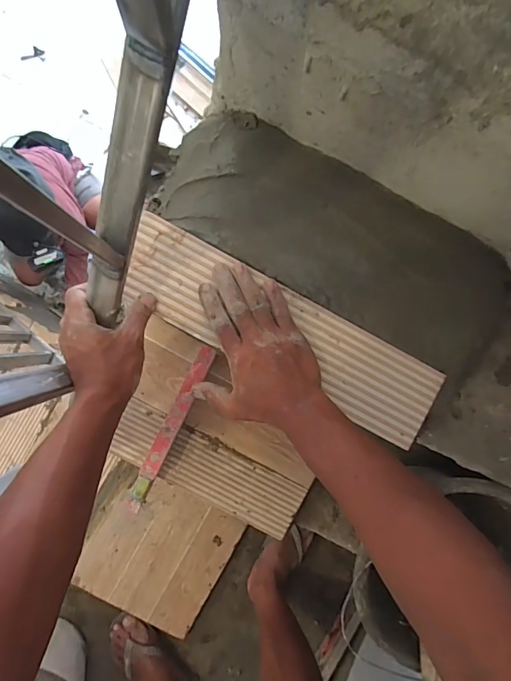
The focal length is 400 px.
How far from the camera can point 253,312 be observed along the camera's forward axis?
0.438 metres

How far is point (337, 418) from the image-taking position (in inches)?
14.92

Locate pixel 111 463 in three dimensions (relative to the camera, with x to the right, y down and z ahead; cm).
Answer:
(-33.6, 28.7, 93.3)

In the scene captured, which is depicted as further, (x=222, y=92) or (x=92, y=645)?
(x=92, y=645)

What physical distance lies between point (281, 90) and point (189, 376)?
1.333 ft

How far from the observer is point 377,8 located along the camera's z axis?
27.2 cm

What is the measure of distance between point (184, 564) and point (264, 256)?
808 millimetres

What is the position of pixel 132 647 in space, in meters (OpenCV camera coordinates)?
(-0.285, 0.715, 0.927)

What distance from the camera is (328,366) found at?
46.6 centimetres

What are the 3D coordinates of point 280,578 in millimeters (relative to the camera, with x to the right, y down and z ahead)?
(57, 552, 924)

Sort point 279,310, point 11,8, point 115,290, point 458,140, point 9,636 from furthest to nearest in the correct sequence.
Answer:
1. point 11,8
2. point 279,310
3. point 115,290
4. point 458,140
5. point 9,636

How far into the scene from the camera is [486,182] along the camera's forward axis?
0.369 m

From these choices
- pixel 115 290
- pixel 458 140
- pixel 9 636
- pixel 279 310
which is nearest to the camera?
pixel 9 636

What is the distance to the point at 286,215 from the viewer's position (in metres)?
0.470

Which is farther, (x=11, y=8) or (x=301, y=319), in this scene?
(x=11, y=8)

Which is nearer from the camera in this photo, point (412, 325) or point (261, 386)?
point (261, 386)

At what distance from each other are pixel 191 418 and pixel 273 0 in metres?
0.567

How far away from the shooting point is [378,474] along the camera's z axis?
12.86 inches

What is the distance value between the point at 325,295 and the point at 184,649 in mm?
994

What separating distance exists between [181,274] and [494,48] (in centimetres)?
33.1

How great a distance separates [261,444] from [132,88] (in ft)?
1.874

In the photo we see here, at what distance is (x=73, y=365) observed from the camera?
390mm

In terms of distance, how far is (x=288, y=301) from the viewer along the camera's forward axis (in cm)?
46.1
